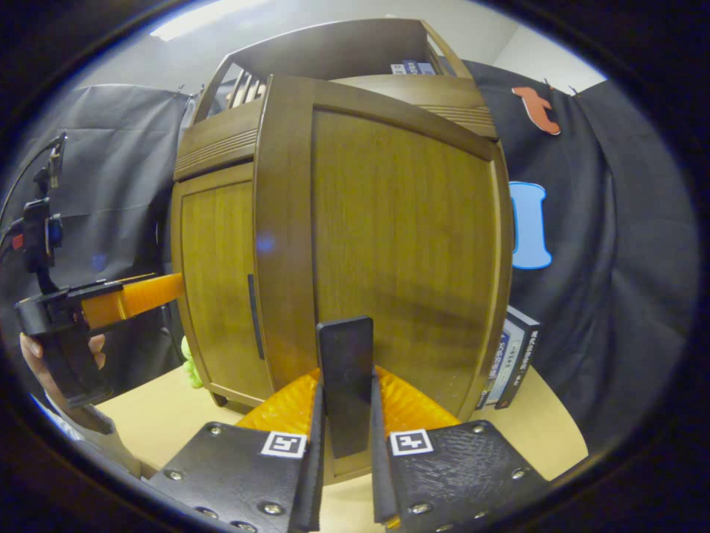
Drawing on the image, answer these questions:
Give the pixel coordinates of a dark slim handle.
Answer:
(254, 314)

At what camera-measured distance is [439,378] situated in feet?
0.526

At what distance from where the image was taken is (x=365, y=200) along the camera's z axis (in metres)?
0.122

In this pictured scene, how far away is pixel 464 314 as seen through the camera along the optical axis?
157 millimetres

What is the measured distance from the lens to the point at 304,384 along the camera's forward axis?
0.099m

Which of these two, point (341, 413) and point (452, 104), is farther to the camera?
point (452, 104)

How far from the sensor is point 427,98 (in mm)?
143

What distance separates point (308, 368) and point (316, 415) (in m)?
0.042

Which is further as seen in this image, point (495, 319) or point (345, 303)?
point (495, 319)

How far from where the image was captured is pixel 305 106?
9.8 centimetres

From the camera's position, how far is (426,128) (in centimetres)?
12.9

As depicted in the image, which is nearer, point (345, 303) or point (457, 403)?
point (345, 303)

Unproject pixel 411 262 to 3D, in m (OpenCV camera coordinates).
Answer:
(0.033, -0.003, 0.137)

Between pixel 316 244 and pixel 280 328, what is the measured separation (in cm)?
5.0

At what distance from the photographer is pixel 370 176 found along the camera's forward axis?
0.397ft

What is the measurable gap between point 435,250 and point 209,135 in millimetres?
250

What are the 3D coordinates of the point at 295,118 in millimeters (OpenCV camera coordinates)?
(-30, -87, 98)

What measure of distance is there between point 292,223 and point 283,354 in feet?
0.244
